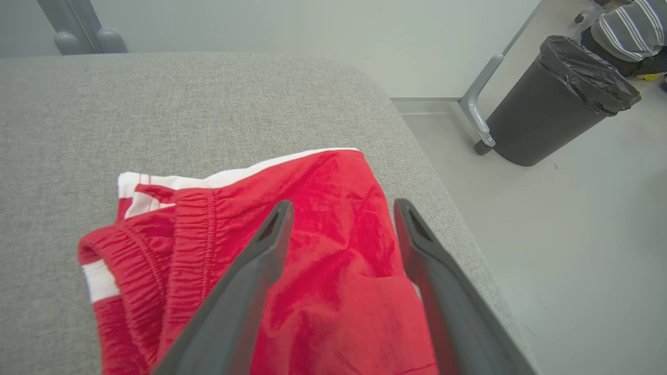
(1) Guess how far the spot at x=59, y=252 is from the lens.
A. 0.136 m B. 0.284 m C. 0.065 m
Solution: A
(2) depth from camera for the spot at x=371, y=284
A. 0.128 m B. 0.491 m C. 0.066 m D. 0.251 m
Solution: A
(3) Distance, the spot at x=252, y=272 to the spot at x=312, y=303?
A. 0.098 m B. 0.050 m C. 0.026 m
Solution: B
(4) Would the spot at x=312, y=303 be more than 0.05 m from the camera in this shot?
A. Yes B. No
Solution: A
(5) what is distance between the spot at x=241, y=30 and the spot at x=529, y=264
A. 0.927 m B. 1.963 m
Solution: A
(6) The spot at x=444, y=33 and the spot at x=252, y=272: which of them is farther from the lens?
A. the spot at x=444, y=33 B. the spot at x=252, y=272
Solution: A
